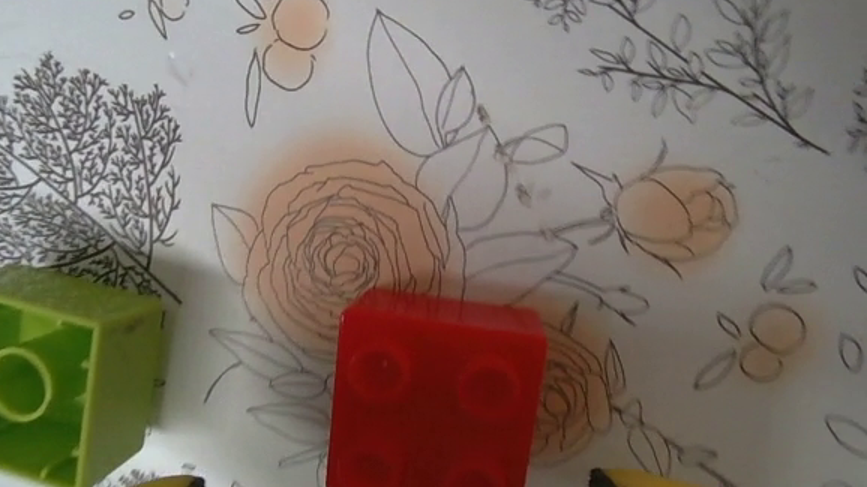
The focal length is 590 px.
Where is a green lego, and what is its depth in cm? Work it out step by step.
Position in the image: (45, 355)
Edge pixels: (23, 475), (55, 271)
Span in the image = √((55 − 23)² + (475 − 271)²) = 206 px
Physical span ≈ 3.7 cm
Distance = focal length × physical span / span in the image = 590 × 3.7 / 206 = 10.6 cm
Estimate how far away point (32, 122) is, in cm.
11.5
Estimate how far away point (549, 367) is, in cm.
10.5
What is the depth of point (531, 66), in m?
0.10
